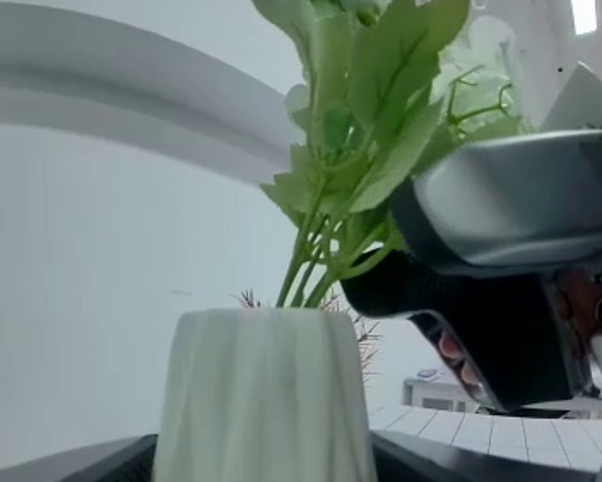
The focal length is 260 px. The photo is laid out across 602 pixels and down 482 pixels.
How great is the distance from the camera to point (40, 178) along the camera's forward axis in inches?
12.70

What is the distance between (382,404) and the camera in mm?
839

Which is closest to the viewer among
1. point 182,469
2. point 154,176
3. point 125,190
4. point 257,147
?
point 182,469

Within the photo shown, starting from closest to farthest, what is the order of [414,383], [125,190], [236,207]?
[125,190] → [236,207] → [414,383]

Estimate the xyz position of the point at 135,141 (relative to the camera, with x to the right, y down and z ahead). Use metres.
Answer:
(-0.322, -0.221, 0.470)

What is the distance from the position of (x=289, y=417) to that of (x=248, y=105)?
66.7cm

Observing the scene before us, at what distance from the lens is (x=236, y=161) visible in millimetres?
643

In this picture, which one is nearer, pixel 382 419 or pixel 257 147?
pixel 382 419

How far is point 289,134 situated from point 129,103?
0.397m

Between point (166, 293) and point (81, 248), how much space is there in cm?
16.9

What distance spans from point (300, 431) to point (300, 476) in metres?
0.014

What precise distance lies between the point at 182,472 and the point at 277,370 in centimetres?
4.7

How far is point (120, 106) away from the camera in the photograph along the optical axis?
0.464 m

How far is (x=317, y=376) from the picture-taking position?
0.239 ft

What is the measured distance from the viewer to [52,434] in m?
0.206

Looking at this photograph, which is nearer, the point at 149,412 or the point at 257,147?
the point at 149,412

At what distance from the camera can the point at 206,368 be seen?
71mm

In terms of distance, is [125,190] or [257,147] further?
[257,147]

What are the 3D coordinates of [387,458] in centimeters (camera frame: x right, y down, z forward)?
(3.4, 7.3, 6.8)

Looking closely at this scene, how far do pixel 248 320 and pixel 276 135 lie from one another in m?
0.708

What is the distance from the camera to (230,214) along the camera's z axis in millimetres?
582

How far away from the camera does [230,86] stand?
54.4 centimetres

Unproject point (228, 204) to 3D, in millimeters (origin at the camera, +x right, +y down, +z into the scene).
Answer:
(-163, -88, 587)
